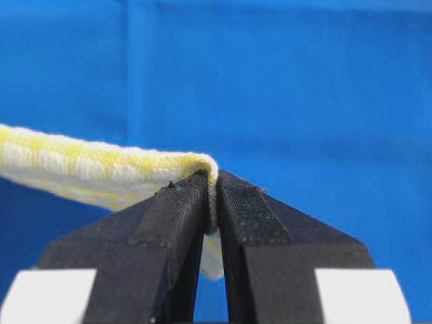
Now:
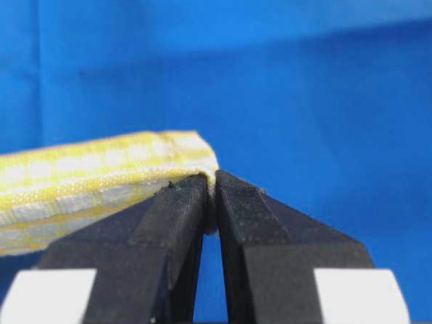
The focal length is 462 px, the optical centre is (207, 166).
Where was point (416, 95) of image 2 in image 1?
[403, 73]
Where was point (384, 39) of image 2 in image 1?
[389, 27]
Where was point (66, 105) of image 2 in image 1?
[148, 30]
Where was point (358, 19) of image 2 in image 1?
[373, 8]
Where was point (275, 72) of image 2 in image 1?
[305, 36]
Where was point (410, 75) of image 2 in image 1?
[402, 58]
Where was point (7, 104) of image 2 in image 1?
[105, 20]
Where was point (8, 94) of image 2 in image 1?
[105, 13]
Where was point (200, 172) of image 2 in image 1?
moved
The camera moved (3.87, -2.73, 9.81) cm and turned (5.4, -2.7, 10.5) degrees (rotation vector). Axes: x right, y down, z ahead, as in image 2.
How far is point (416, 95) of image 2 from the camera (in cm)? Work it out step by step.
Match in image 1: (403, 73)
Lens distortion: small
With the camera's turn undone = (403, 73) rotated by (-5.4, 2.7, -10.5) degrees = (409, 80)
Shift in y = 80 − 95 = -15 px
Pixels from centre = 80 − 166 = -86 px
Depth = (focal length × move down − pixels from centre × move ahead) / shift = (462 × (-2.73) − (-86) × 9.81) / (-15) = (-1261.26 − (-843.66)) / (-15) = -417.6 / (-15) = 27.8 cm
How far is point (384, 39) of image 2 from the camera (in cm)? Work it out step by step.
Match in image 1: (389, 27)
Lens distortion: small
With the camera's turn undone = (389, 27) rotated by (-5.4, 2.7, -10.5) degrees = (385, 39)
Shift in x = 385 − 384 = 1 px, too small to triangulate
Depth ≈ 30.3 cm
